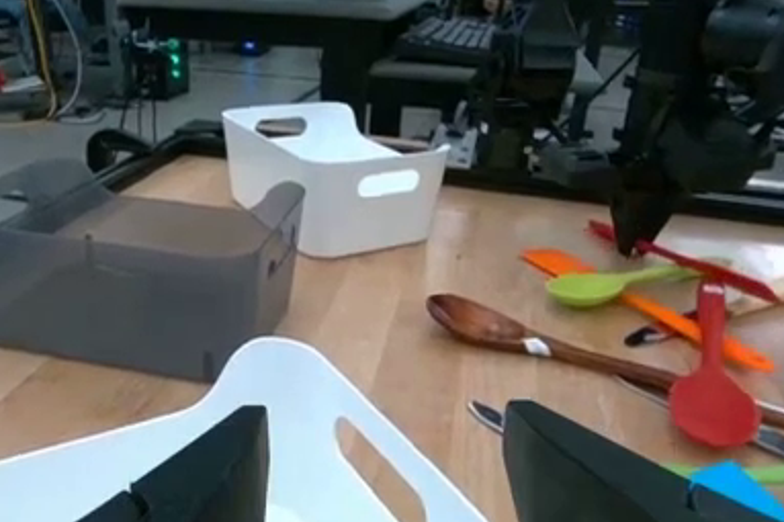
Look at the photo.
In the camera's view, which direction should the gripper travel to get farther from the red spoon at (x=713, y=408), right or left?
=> Left.
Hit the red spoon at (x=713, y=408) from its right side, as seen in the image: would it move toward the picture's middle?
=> Yes.
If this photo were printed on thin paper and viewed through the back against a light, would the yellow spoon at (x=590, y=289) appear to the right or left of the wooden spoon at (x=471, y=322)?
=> Left.
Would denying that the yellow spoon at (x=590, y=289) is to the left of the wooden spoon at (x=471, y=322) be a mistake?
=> No.
